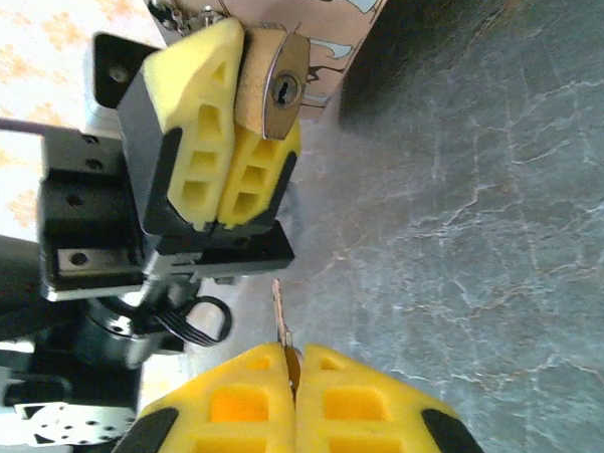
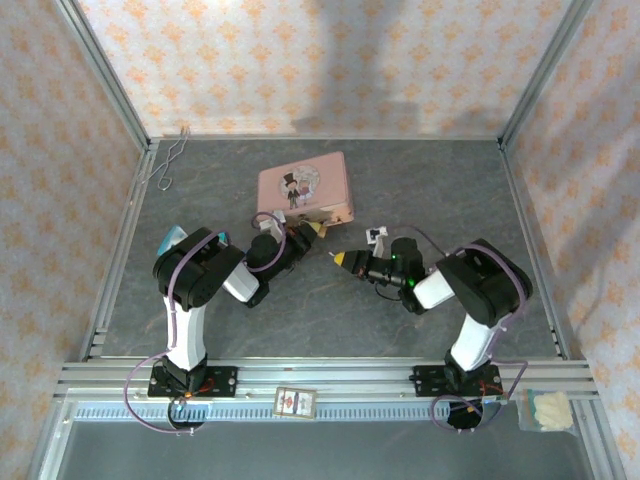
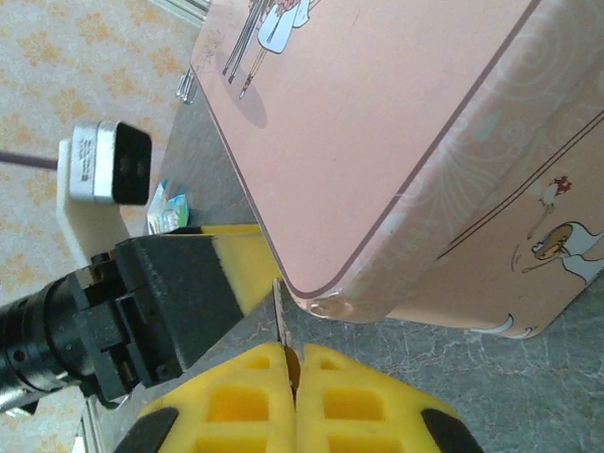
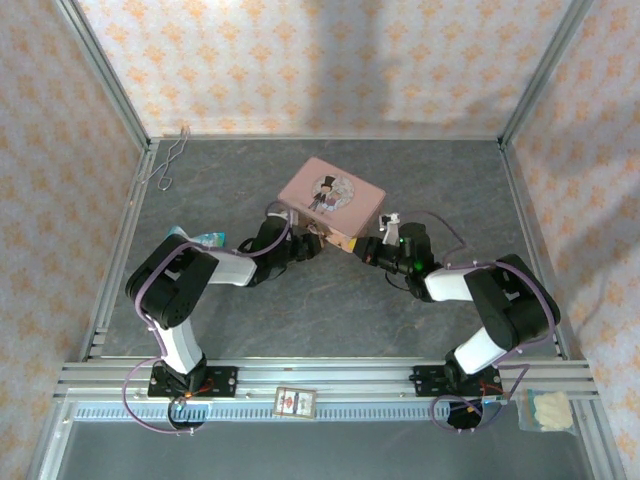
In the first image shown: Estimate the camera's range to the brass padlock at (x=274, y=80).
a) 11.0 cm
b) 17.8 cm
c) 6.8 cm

a)

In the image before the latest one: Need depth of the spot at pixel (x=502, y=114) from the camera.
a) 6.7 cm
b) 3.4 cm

a)

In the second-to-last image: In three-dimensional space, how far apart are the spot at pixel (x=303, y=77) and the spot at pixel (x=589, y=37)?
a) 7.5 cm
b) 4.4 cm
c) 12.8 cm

a)

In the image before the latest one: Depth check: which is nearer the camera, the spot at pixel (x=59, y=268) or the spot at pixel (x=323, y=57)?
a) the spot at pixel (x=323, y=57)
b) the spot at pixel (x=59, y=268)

a)

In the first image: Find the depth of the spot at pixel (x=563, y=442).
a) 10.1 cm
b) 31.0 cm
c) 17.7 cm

a)

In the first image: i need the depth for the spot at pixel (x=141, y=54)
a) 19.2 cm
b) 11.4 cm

a)

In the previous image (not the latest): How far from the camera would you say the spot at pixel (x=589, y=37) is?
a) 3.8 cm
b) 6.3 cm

b)

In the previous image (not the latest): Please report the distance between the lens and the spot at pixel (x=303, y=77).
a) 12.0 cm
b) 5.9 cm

a)

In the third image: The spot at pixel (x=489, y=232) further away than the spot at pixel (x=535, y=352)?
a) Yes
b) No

b)

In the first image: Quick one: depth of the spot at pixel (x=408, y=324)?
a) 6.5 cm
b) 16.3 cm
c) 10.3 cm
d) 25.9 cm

b)

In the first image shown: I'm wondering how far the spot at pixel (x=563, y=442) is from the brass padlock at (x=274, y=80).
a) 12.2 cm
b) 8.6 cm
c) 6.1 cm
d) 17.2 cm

a)

